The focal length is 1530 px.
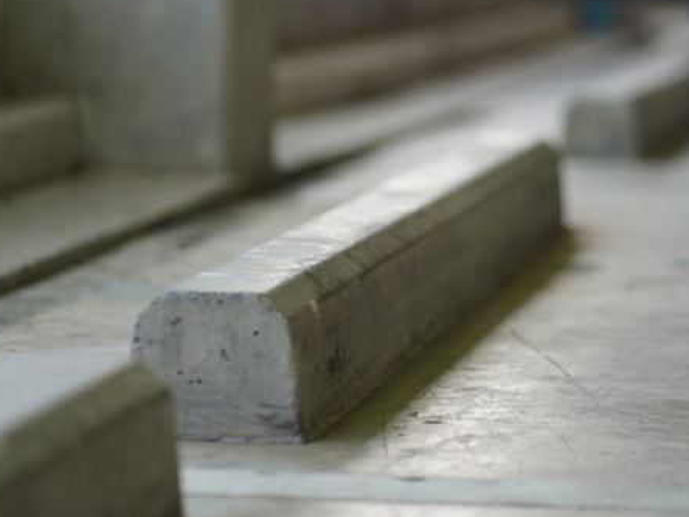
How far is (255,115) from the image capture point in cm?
514

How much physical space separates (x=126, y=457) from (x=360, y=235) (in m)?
1.04

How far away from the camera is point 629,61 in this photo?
10.4 m

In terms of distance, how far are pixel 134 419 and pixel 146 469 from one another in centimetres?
7

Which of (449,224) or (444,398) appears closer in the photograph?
(444,398)

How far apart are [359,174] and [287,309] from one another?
3077 mm

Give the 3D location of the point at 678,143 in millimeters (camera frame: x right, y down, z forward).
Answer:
(1365, -469, 6185)

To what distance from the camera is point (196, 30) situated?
489 cm

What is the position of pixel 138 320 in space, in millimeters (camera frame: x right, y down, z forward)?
(-321, 97, 2416)

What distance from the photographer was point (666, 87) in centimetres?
627

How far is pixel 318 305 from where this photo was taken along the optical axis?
8.17ft

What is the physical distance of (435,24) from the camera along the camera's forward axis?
11.0 metres

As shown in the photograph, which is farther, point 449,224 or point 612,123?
point 612,123

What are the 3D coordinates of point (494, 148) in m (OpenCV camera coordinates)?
(0.41, -0.30, 4.14)

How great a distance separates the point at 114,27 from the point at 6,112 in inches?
20.3

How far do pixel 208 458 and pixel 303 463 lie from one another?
0.15 metres

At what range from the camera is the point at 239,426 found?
7.91 feet

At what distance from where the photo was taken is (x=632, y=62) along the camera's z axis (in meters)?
10.1

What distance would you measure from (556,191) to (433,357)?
1.46 m

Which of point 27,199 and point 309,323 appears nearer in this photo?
point 309,323

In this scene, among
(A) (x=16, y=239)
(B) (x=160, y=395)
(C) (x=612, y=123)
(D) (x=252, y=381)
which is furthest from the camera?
(C) (x=612, y=123)

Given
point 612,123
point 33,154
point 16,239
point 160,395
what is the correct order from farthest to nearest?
point 612,123 → point 33,154 → point 16,239 → point 160,395

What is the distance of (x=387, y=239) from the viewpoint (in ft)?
9.54
